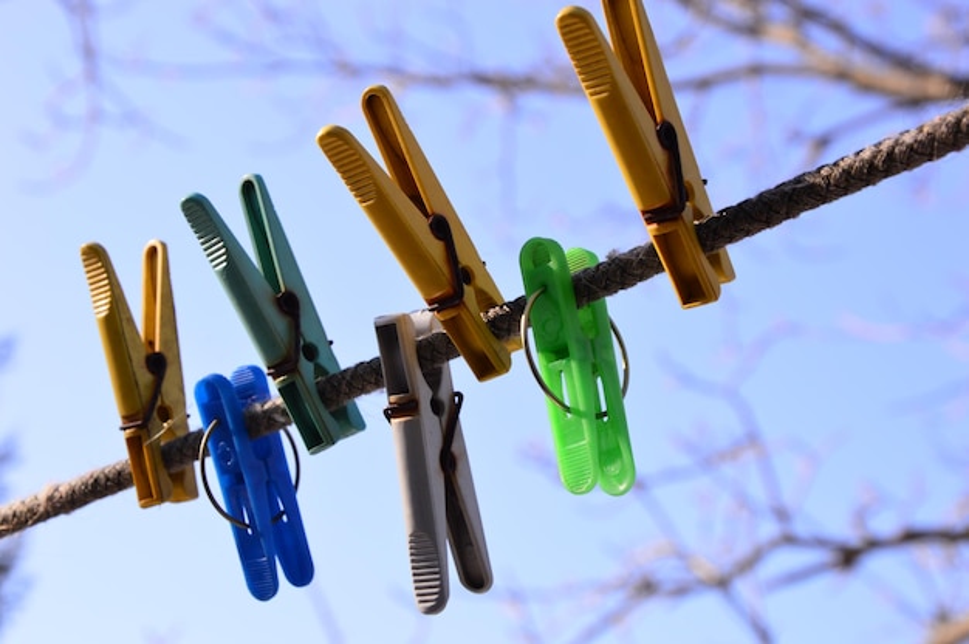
**What width must the gripper clear to close on the metal ring seen at (x=536, y=369) (millimeters)? Answer in JSON.**
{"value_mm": 29}

**I want to know how far the yellow clothespin seen at (x=420, y=228) is from the camera. (in millimeters) Answer in JSON.**
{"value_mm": 464}

**Along whichever side is longest, how long is the yellow clothespin seen at (x=420, y=228) (millimeters)? Answer in JSON.**
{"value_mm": 74}

**Find the depth of the metal ring seen at (x=536, y=369). (in millimeters) Answer in JSON.**
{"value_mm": 460}

**how long is the clothespin seen at (x=431, y=466) actually, not in the image
(in millimeters) Answer in JSON.**
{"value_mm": 72}

